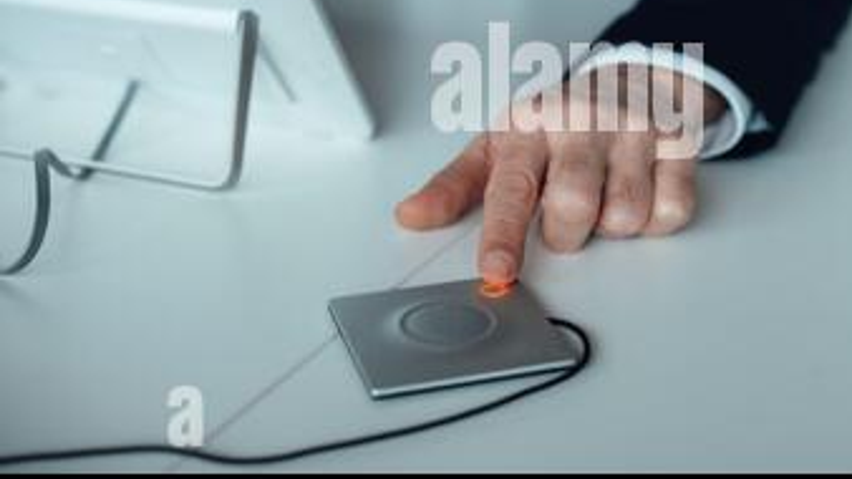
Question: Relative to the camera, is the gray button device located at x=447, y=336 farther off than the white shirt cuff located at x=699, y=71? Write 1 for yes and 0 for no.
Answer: 0

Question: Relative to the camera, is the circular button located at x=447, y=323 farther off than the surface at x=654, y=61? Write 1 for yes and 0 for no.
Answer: 0

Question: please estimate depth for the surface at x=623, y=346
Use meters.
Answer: The camera is 0.853 m from the surface at x=623, y=346.

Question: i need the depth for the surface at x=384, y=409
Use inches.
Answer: Looks like 32.1 in.

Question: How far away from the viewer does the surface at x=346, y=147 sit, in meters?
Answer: The camera is 1.012 m from the surface at x=346, y=147.

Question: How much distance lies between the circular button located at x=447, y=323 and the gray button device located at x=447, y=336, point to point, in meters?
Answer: About 0.009 m apart.

